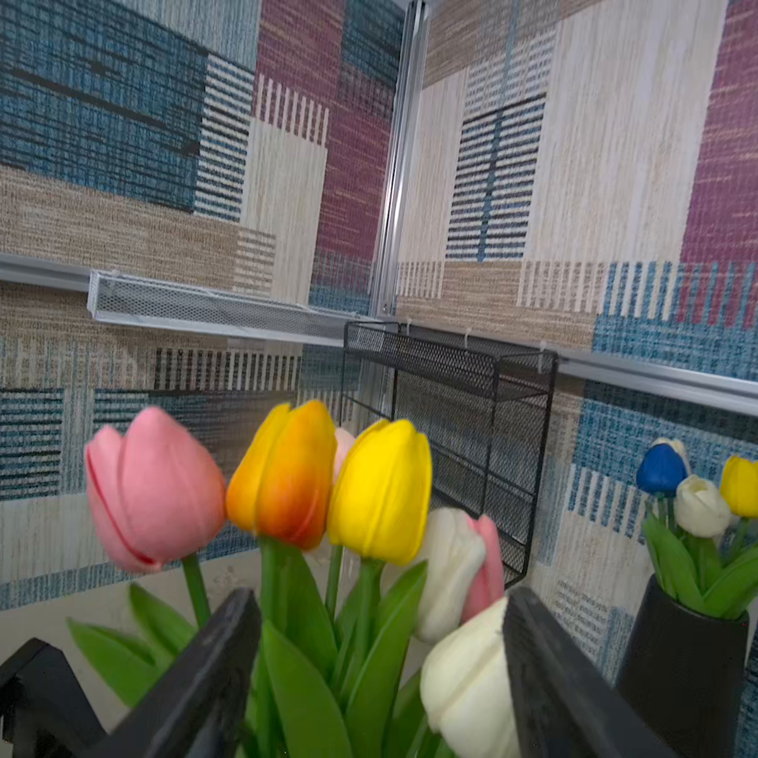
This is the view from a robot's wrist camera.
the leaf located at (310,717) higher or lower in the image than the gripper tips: lower
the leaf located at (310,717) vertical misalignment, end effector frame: down: 47 mm
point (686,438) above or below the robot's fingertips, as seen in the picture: above
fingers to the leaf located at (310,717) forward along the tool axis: 5 mm
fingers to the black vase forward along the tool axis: 147 mm
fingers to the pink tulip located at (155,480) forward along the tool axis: 36 mm
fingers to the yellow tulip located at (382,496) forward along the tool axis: 37 mm
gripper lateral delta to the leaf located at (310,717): left: 19 mm
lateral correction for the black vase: right: 248 mm
